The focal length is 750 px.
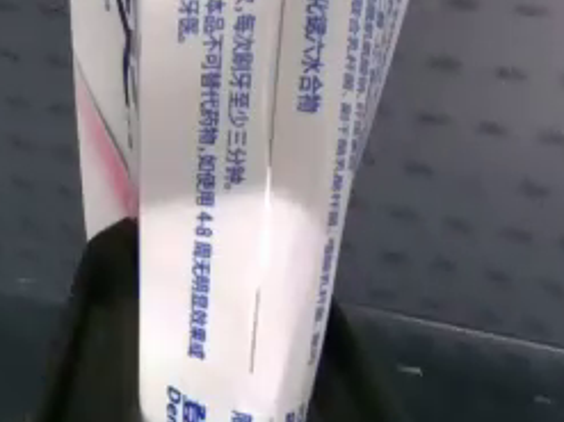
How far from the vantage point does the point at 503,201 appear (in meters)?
0.386

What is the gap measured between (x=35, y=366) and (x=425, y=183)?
0.234m

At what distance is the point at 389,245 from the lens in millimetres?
411

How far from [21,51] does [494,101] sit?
0.736ft

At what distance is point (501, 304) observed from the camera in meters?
0.417

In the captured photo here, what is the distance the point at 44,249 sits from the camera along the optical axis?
44.0cm

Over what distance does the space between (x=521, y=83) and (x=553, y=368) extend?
16.4 cm

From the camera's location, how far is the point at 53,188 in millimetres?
414

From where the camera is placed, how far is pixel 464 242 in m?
0.401

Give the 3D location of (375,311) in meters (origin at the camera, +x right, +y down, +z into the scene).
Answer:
(0.050, 0.057, 0.433)

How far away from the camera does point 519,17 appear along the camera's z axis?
0.339 metres

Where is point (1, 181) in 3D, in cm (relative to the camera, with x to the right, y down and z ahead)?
(-16.2, -1.7, 41.7)

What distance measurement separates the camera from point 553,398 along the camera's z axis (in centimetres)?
43.7

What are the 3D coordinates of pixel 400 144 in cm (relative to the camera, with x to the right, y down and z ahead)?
(5.4, -3.0, 38.1)

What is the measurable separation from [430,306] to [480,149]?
0.313ft

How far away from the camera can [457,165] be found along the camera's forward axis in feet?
1.246
